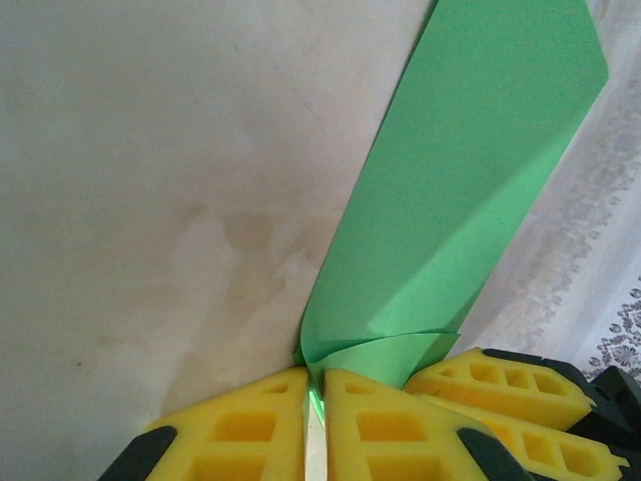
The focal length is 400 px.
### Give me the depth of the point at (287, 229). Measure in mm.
69 mm.

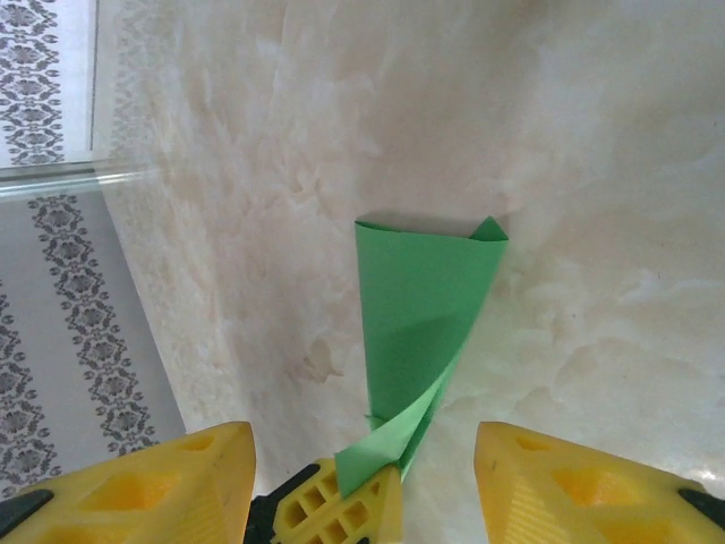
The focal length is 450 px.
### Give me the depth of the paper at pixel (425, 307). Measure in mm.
192 mm.

